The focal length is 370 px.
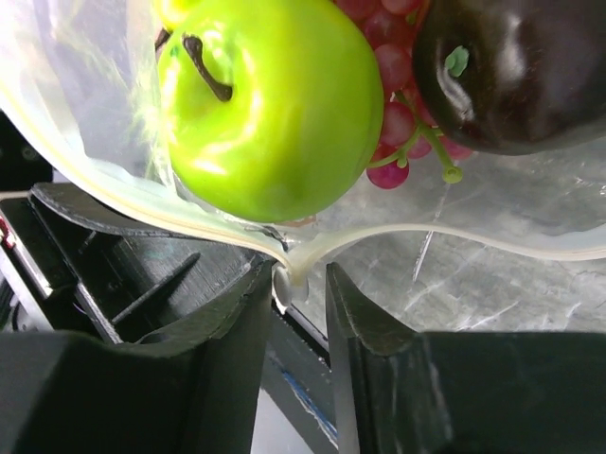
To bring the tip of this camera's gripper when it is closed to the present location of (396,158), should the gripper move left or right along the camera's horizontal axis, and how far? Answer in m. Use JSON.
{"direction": "right", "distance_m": 0.042}

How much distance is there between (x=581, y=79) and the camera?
0.291ft

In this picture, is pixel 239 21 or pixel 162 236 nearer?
pixel 239 21

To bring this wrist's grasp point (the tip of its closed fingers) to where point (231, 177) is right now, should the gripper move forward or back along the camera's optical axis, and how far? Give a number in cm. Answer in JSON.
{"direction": "back", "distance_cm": 3.4}

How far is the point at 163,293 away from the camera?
17.3 centimetres

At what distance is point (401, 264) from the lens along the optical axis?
23.7 centimetres

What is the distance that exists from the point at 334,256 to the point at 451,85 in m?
0.187

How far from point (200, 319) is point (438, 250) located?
16.1cm

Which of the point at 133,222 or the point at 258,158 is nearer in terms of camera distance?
the point at 258,158

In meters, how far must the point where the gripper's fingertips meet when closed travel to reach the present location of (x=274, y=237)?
0.017

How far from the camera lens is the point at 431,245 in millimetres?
216

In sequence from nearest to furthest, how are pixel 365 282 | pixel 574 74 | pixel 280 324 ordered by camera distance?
pixel 574 74
pixel 365 282
pixel 280 324

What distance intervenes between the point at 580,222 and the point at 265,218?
5.22 inches

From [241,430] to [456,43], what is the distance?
4.71 inches

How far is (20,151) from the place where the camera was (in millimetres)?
196

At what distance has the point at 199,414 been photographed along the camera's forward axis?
0.062 metres

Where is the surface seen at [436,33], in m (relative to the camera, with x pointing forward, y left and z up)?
(0.112, -0.038, 0.058)

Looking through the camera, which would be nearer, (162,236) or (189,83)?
(189,83)

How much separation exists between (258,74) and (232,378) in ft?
0.261

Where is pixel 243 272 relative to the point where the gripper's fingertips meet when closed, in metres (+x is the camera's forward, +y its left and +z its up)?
(0.008, 0.023, -0.002)

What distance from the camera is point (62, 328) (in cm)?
16.6

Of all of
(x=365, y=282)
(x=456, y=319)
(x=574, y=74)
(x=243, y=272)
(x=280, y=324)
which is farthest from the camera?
(x=280, y=324)

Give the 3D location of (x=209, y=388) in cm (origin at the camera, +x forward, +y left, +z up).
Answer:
(6.2, 1.7, -2.7)

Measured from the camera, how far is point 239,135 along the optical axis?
0.361ft

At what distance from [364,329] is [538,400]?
0.052 meters

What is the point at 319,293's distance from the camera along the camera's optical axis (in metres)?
0.314

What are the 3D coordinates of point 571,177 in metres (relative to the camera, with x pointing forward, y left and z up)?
(0.155, -0.110, 0.020)
